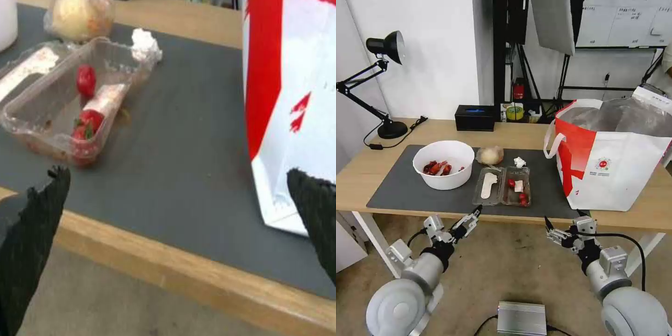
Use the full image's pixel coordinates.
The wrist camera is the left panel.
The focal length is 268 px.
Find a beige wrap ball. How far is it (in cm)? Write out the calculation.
Location: (78, 14)
Edge pixels: (49, 6), (113, 23)
Size in pixels = √((113 − 49)² + (23 − 6)²) = 66 px
True size ≈ 10.6 cm
Depth = focal length × true size ÷ size in pixels = 268 × 10.6 ÷ 66 = 43.0 cm
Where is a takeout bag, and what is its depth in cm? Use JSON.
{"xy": [334, 89], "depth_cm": 17.5}
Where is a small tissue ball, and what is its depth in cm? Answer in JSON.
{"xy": [145, 43], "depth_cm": 41.3}
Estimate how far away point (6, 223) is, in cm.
8.6
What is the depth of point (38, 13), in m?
0.545
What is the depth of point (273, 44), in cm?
20.3
